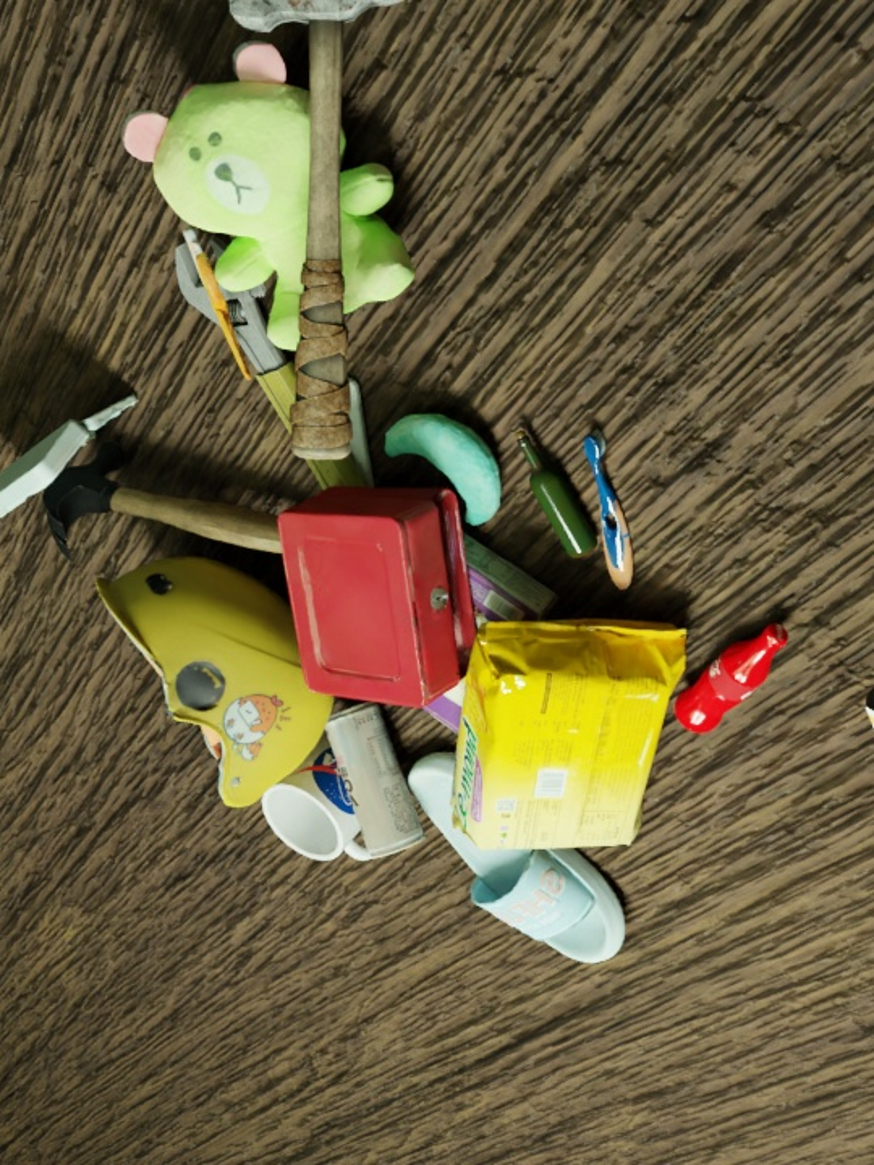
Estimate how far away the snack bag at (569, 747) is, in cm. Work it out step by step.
Edges: (464, 679), (681, 679)
Physical size across the view ≈ 16.9 cm
Size in the image = 681 - 464 = 217 px
Focal length ≈ 1490 px
Distance from the camera = focal length * physical size / size in the image = 1490 * 16.9 / 217 = 116.0 cm
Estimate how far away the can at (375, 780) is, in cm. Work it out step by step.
Edges: (350, 706), (400, 852)
Physical size across the view ≈ 14.1 cm
Size in the image = sqrt((400 - 350)^2 + (852 - 706)^2) = 154 px
Distance from the camera = focal length * physical size / size in the image = 1490 * 14.1 / 154 = 136.4 cm
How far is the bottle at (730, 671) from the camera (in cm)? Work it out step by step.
Edges: (681, 724), (785, 627)
Physical size across the view ≈ 10.4 cm
Size in the image = sqrt((785 - 681)^2 + (724 - 627)^2) = 142 px
Distance from the camera = focal length * physical size / size in the image = 1490 * 10.4 / 142 = 109.1 cm
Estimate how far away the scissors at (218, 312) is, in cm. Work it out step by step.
Edges: (185, 226), (249, 381)
Physical size across the view ≈ 12.6 cm
Size in the image = sqrt((249 - 185)^2 + (381 - 226)^2) = 168 px
Distance from the camera = focal length * physical size / size in the image = 1490 * 12.6 / 168 = 111.8 cm
